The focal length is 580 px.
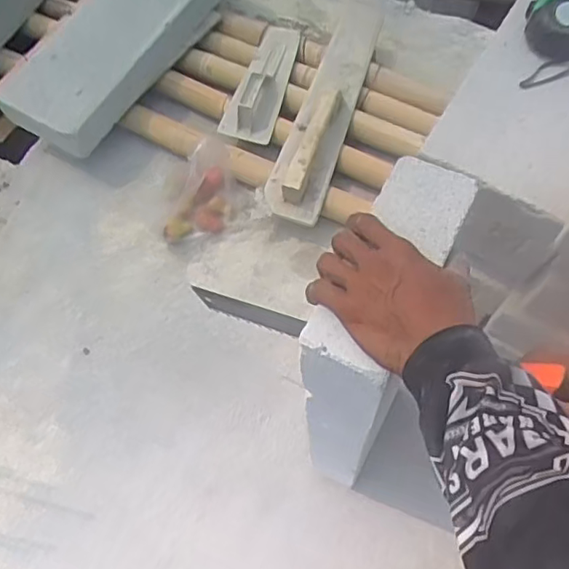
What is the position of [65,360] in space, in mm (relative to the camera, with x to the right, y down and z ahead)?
(-397, 138, 1043)

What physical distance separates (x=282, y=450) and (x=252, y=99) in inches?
27.05

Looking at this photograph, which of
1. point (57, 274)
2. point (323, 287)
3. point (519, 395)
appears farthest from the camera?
point (57, 274)

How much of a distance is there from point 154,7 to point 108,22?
9.9 centimetres

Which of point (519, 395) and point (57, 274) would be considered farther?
point (57, 274)

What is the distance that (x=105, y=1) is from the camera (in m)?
1.161

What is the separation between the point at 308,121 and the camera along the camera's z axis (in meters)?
1.180

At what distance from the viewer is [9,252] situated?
3.750ft

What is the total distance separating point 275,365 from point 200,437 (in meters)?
0.183

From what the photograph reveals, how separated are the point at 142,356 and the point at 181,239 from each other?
0.246 meters

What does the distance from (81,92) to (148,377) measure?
1.821 ft

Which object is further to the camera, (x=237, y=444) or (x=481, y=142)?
(x=237, y=444)

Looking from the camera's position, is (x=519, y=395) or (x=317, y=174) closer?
(x=519, y=395)

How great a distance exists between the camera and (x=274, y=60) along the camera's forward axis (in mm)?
1226

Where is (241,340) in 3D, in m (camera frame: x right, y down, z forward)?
(-0.081, 0.105, 1.076)

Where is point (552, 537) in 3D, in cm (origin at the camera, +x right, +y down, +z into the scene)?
(11.9, 11.2, 25.5)

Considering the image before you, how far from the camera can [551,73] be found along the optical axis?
2.328 ft

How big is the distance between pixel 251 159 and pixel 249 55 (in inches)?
9.40

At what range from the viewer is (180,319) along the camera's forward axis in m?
1.094

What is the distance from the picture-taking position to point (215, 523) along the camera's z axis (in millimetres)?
937

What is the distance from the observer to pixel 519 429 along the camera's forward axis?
31.0 cm

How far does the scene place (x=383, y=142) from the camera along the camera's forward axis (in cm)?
126.6

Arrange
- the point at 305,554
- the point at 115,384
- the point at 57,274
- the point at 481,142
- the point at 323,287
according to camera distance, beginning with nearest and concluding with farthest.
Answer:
the point at 323,287 < the point at 481,142 < the point at 305,554 < the point at 115,384 < the point at 57,274
